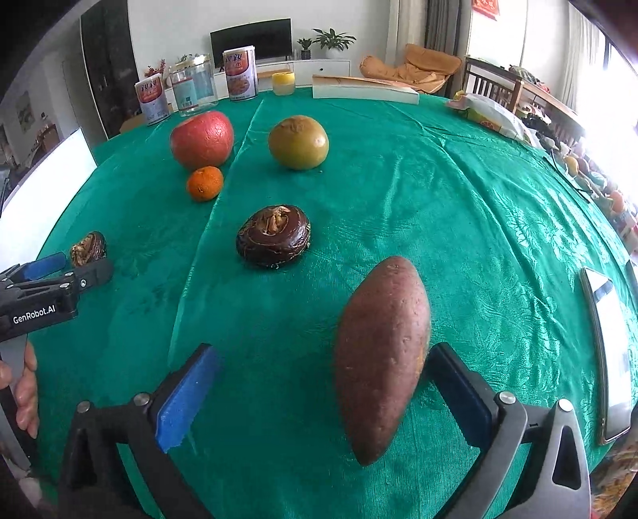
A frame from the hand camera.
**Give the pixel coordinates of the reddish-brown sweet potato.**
column 381, row 355

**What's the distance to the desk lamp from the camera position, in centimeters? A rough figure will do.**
No desk lamp in view.

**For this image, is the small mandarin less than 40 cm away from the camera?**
Yes.

